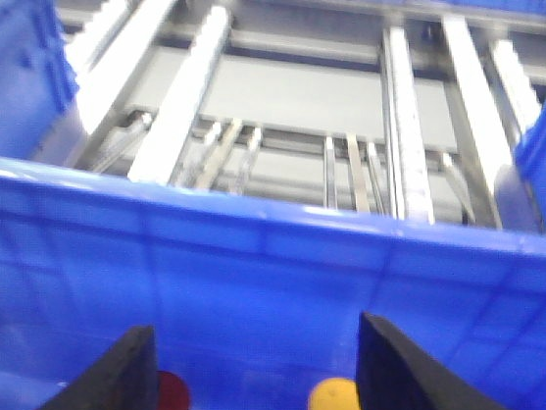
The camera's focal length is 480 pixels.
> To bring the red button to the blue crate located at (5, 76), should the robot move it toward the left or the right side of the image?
left
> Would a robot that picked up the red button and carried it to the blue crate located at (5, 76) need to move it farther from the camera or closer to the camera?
farther
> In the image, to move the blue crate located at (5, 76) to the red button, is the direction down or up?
down
